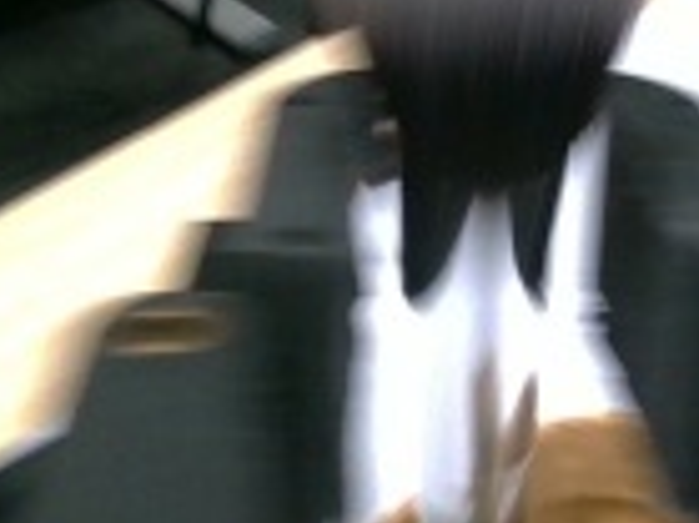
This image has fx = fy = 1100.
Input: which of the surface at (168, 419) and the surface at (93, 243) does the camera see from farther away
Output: the surface at (93, 243)
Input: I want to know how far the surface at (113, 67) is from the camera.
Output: 153.0 cm
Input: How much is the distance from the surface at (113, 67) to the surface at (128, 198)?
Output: 121.6 cm
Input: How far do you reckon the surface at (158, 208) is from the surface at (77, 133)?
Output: 111.2 cm
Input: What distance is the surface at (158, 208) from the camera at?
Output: 36.4 cm
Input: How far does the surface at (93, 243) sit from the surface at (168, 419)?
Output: 29.5 cm
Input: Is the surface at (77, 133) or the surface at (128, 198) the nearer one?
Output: the surface at (128, 198)
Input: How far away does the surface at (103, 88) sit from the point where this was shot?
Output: 149.9 cm
